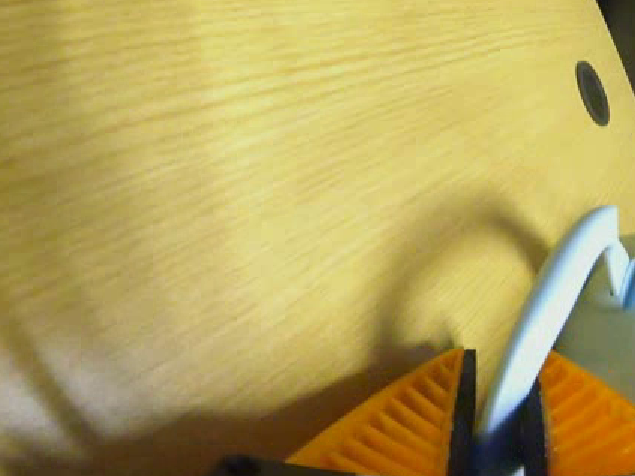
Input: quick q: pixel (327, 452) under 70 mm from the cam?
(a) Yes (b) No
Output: (b)
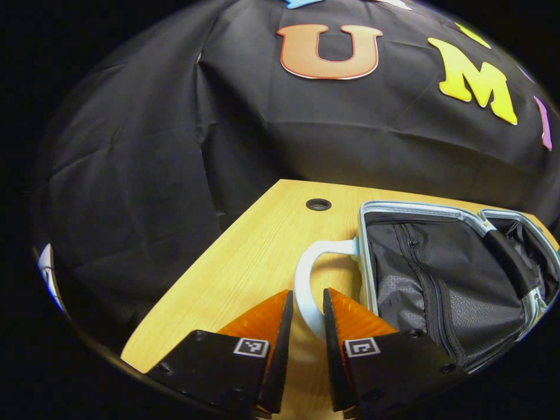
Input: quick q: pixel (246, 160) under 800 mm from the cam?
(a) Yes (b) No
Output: (a)
